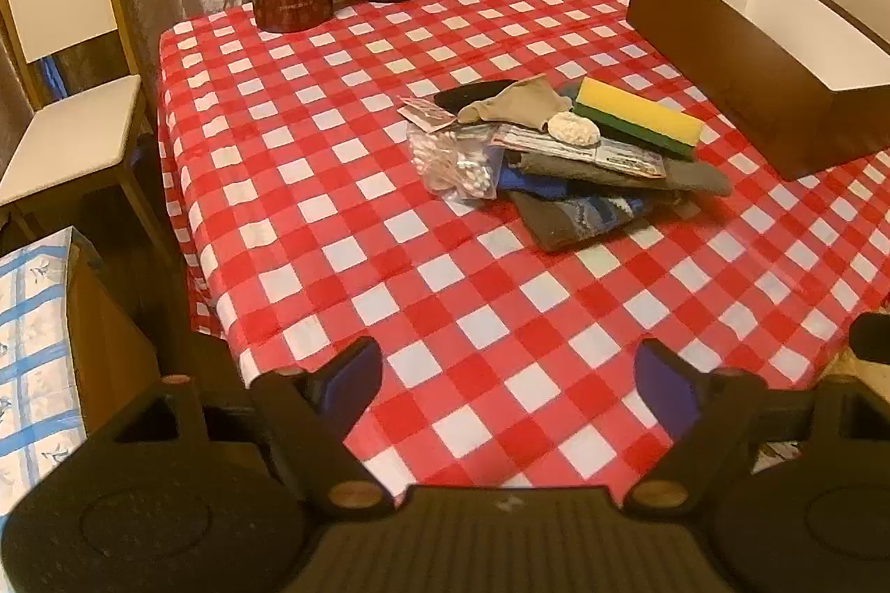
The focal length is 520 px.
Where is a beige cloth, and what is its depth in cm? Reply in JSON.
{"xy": [517, 105], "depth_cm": 43.6}
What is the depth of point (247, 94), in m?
0.504
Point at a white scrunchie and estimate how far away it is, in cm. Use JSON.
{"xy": [575, 126], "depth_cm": 39.8}
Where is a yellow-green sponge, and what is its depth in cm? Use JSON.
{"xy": [639, 118], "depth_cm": 41.9}
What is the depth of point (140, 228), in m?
1.245
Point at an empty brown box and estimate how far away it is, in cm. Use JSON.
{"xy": [768, 83], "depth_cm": 47.1}
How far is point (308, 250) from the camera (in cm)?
37.8
